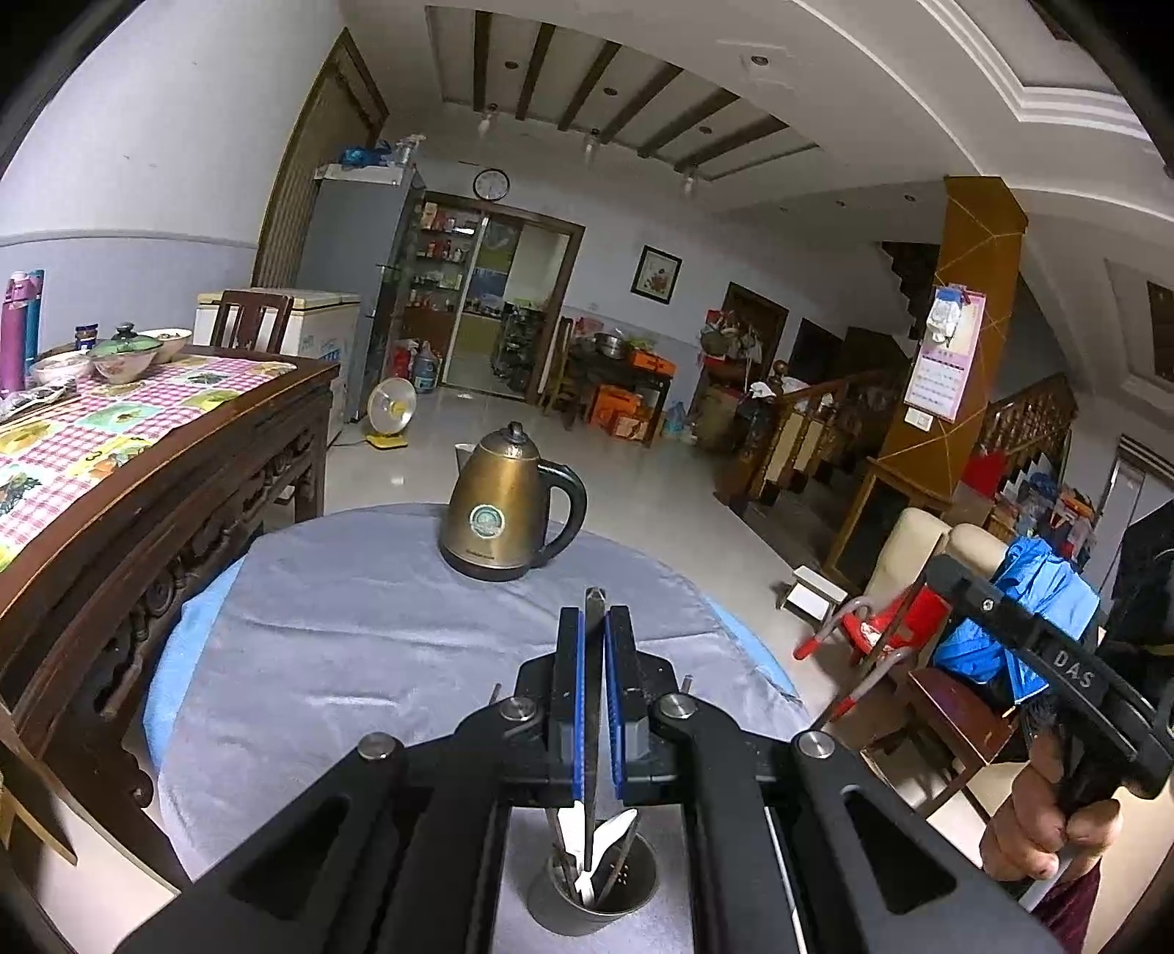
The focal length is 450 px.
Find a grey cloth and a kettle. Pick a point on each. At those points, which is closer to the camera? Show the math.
Grey cloth: pixel (330, 646), depth ≈ 45.6 cm
Kettle: pixel (507, 514), depth ≈ 66.0 cm
Comparison: 45.6 < 66.0
Closer: grey cloth
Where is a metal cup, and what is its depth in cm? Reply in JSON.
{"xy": [594, 891], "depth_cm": 24.6}
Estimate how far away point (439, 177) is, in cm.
354.5
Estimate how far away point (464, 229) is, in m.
3.993
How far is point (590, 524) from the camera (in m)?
2.452
